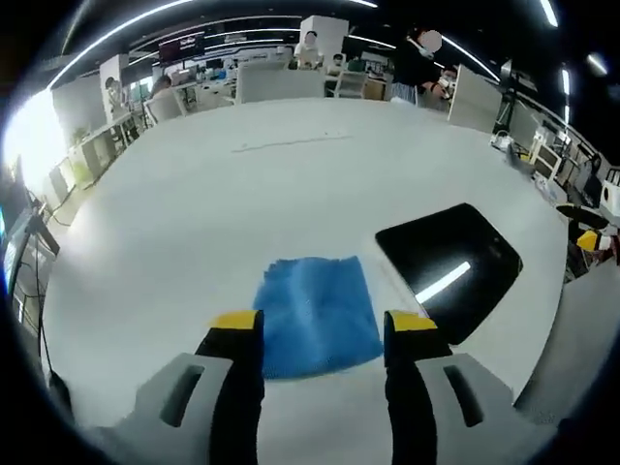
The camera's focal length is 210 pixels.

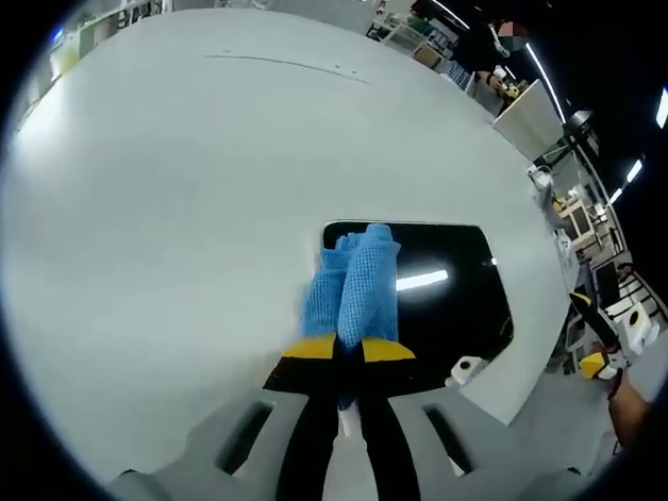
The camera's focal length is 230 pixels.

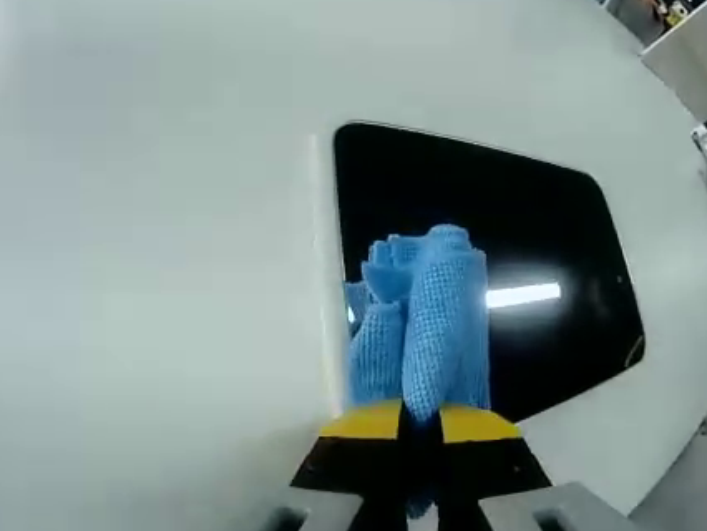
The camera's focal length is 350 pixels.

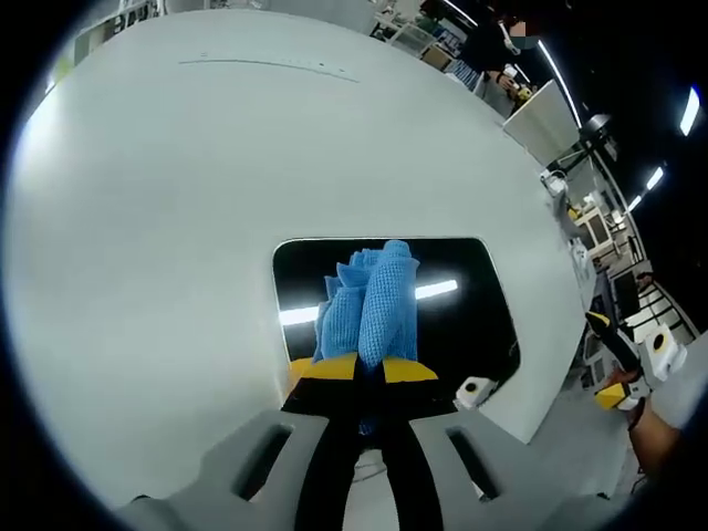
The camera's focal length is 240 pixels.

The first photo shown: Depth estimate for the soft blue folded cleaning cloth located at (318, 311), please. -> 15.6 centimetres
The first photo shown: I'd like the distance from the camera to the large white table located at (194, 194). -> 29.3 centimetres
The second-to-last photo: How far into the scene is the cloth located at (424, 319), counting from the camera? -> 12.1 centimetres
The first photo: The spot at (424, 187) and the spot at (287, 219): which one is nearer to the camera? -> the spot at (287, 219)
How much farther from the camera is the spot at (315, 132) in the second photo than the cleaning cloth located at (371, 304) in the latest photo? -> 8.5 centimetres
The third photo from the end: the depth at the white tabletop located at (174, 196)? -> 13.0 centimetres
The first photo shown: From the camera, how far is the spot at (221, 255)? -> 21.2 centimetres
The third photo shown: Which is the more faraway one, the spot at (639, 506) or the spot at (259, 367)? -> the spot at (639, 506)
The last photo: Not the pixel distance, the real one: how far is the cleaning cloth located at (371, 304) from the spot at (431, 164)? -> 23.6 centimetres
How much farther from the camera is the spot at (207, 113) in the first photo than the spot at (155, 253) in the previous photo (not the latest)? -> 62.1 centimetres
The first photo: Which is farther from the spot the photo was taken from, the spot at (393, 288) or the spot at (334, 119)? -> the spot at (334, 119)
